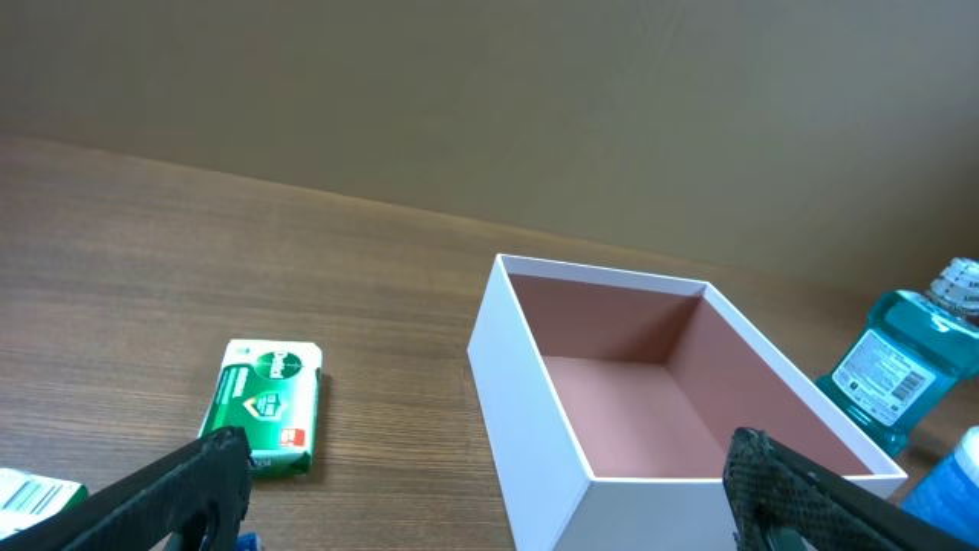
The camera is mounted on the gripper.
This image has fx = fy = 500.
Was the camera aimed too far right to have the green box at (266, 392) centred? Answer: yes
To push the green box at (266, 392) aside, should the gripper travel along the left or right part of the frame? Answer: left
